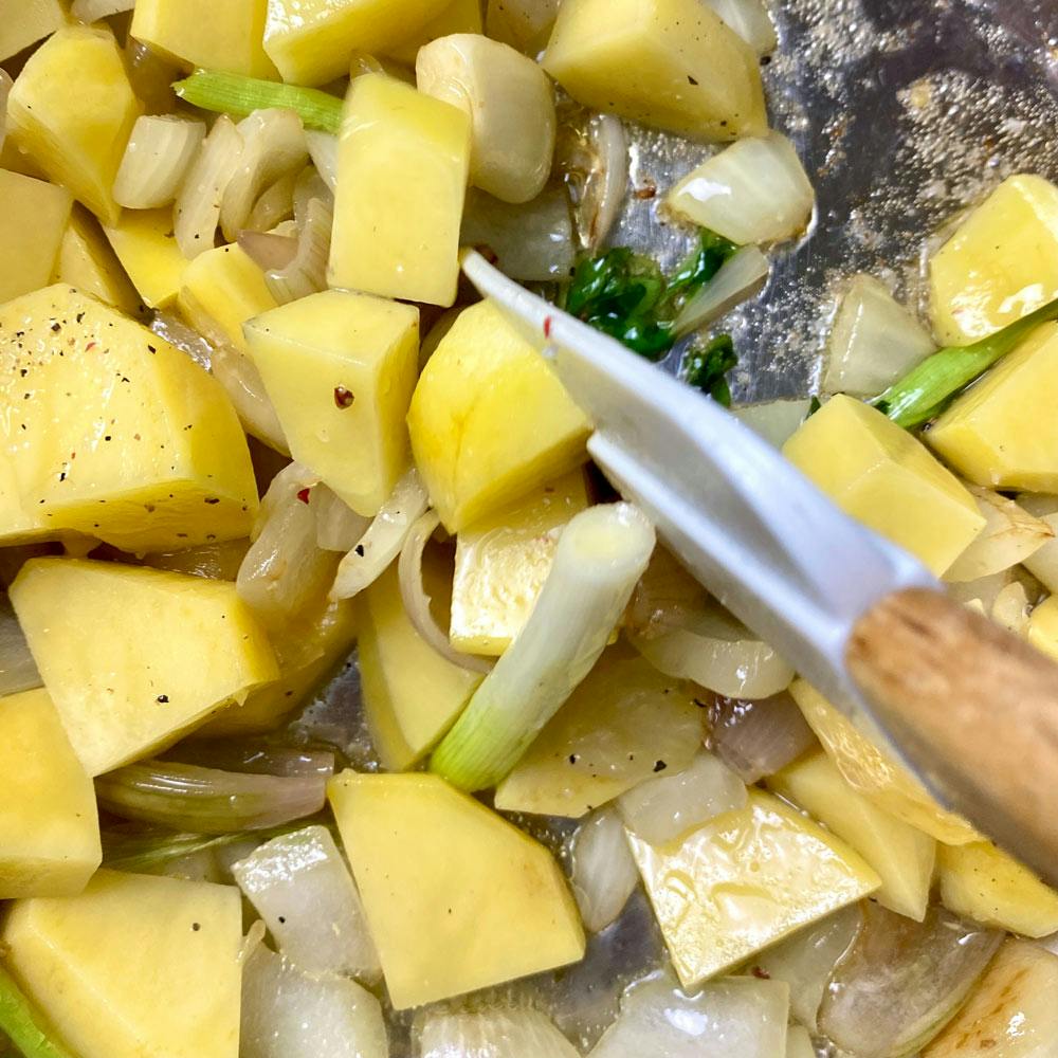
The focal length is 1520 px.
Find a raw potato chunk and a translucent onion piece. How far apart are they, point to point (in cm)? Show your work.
Raw potato chunk: pixel (135, 653), depth ≈ 21.6 cm
Translucent onion piece: pixel (207, 797), depth ≈ 22.4 cm
Difference across the image ≈ 2.4 cm
Depth difference = 22.4 − 21.6 = 0.8 cm
Straight-line distance = √(difference across the image² + depth difference²) = √(2.4² + 0.8²) = 2.5 cm
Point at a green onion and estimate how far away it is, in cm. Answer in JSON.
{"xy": [550, 645], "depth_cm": 20.7}
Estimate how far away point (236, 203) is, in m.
0.225
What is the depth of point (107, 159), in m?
0.229
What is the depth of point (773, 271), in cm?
23.9
